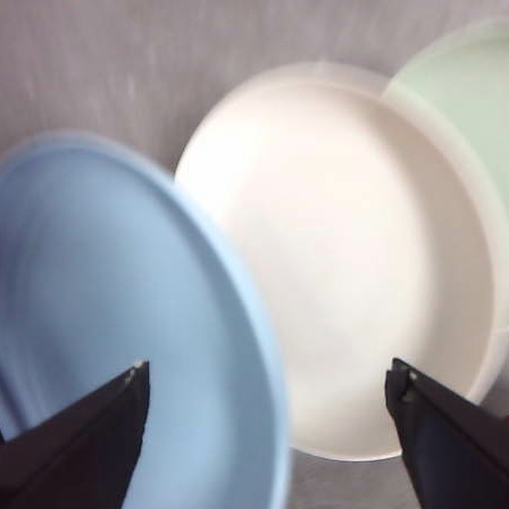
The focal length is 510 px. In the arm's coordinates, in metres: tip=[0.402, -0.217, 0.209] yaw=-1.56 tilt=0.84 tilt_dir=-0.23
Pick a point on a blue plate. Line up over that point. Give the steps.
Blue plate: pixel (96, 273)
Going straight down, the gripper lands at: (220, 425)
Error right in the picture ~ -0.055 m
Error up in the picture ~ 0.066 m
Picture right, in the arm's axes = (cos(yaw), sin(yaw)) = (cos(-1.56), sin(-1.56)) = (0.011, -1.000)
Picture up, in the arm's axes = (-sin(yaw), cos(yaw)) = (1.000, 0.011)
Move = error right * picture right + error up * picture up = -0.055 * (0.011, -1.000) + 0.066 * (1.000, 0.011) = (0.065, 0.056) m
Goal = tip + move = (0.402, -0.217) + (0.065, 0.056) = (0.467, -0.161) m
Length of the move = sqrt(0.065**2 + 0.056**2) = 0.086 m
Lined up before moving (within 0.02 m)? 0.086 >= 0.02, so no
